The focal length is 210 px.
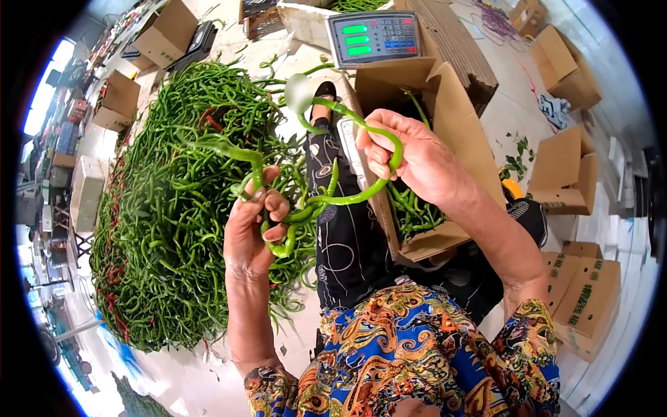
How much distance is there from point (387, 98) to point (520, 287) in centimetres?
48.9

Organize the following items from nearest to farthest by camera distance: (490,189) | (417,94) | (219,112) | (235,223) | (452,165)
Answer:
(452,165) < (235,223) < (490,189) < (417,94) < (219,112)

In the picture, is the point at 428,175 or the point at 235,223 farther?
the point at 235,223

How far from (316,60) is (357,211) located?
2.370ft

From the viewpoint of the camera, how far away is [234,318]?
0.875 ft

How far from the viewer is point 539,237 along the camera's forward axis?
27.6 centimetres

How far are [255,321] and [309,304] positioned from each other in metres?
0.476

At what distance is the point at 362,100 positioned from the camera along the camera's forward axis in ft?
1.546

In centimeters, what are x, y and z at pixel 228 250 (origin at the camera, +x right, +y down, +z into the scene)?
(-13.6, 4.8, 23.2)

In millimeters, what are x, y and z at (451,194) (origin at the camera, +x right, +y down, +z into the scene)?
(113, -16, 196)

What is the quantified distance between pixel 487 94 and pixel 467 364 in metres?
0.552

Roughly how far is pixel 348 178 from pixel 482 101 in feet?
1.389

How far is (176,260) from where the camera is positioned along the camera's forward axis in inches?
20.48

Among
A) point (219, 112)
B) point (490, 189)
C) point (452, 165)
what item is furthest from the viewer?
point (219, 112)

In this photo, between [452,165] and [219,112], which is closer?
[452,165]

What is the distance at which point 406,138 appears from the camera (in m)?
0.188

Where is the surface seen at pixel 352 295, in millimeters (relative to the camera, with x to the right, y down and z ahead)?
(25, 174, 414)

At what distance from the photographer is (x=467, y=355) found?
190 millimetres

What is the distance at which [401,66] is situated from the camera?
0.355 metres

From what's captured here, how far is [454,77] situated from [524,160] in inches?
28.47

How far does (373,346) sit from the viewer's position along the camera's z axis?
26.0cm

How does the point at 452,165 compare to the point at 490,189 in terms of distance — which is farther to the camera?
the point at 490,189

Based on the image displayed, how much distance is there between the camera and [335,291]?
1.362 ft
